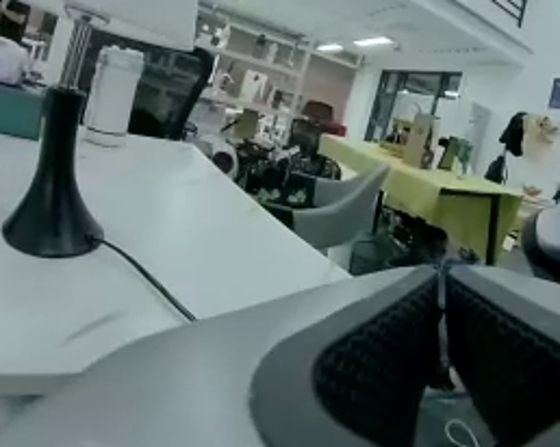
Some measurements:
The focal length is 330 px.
Which one is deeper in the image, point (530, 40) or point (359, 163)?
[A] point (359, 163)
[B] point (530, 40)
=> [B]
Check if point (446, 107) is closer to camera than point (396, 330).
[A] No
[B] Yes
=> [A]
Depth reading at point (528, 74)?
[A] 3.32 m
[B] 4.65 m
=> [A]
